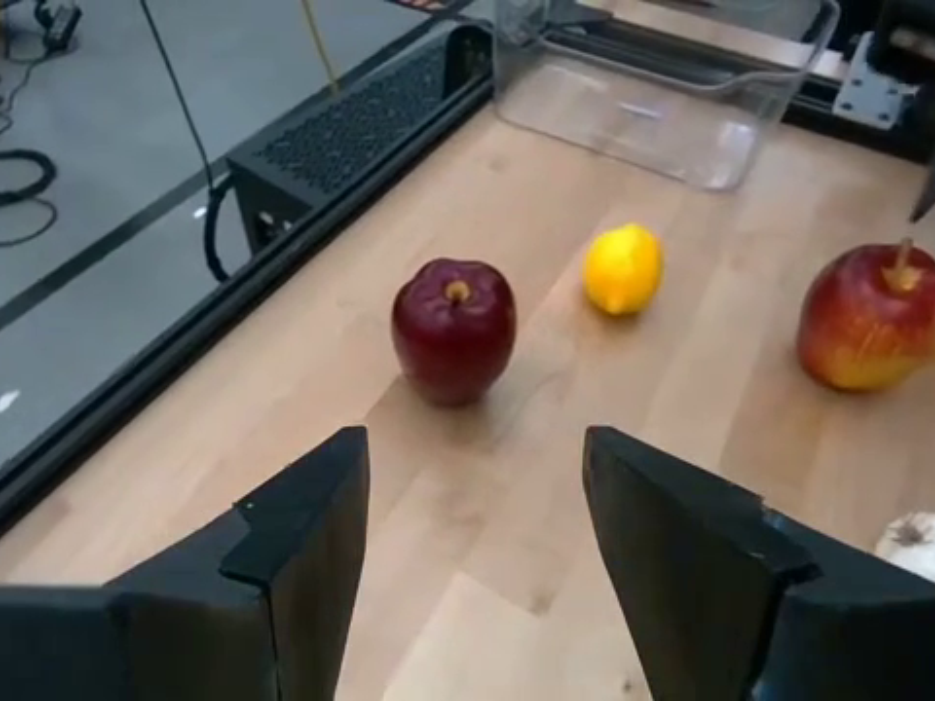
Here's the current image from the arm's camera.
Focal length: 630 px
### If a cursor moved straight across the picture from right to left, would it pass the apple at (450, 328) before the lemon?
No.

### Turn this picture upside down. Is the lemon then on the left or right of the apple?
Left.

